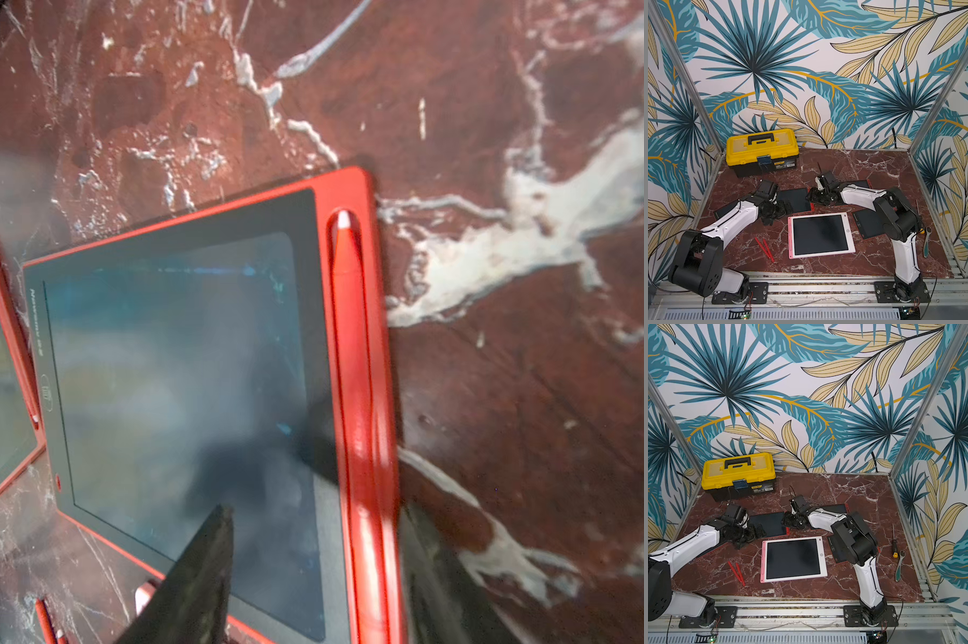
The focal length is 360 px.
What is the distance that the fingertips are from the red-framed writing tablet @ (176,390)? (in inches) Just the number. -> 3.0
